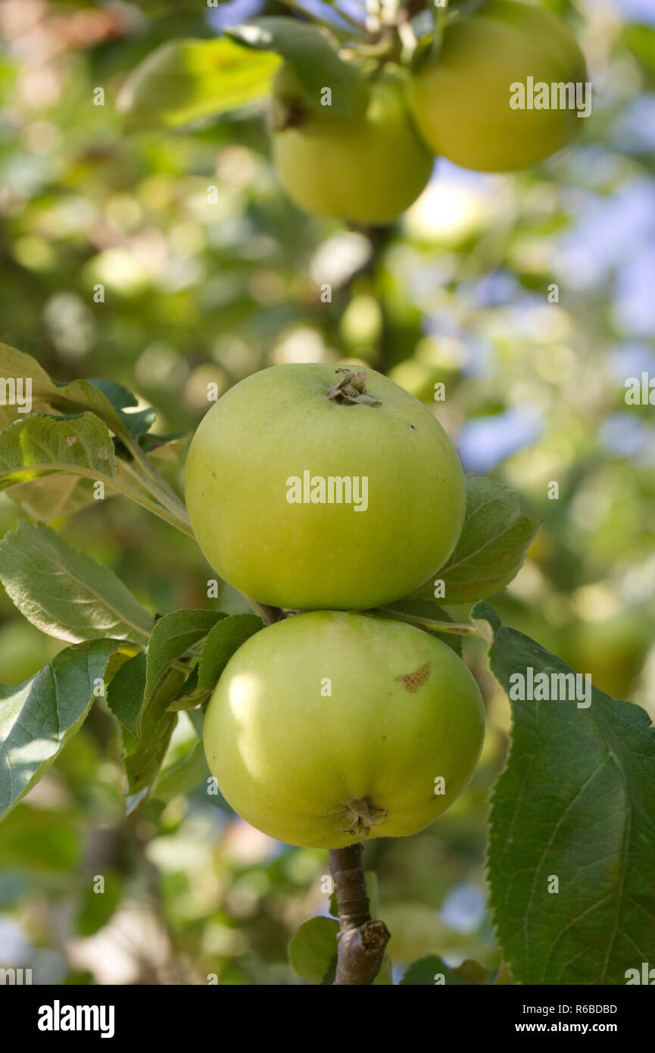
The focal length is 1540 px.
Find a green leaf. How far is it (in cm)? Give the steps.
Location: (161, 695)
Edges: (132, 804), (186, 610)
Span in the image = √((186 - 132)² + (804 - 610)²) = 201 px
Physical span ≈ 5.2 cm
Distance = focal length × physical span / span in the image = 1540 × 5.2 / 201 = 39.8 cm
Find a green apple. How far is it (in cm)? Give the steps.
Location: (342, 729)
Edges: (204, 739), (484, 718)
Span in the image = √((484 - 204)² + (739 - 718)²) = 281 px
Physical span ≈ 6.7 cm
Distance = focal length × physical span / span in the image = 1540 × 6.7 / 281 = 36.7 cm
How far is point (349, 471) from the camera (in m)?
0.371
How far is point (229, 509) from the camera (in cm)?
38.0
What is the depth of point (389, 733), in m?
0.363
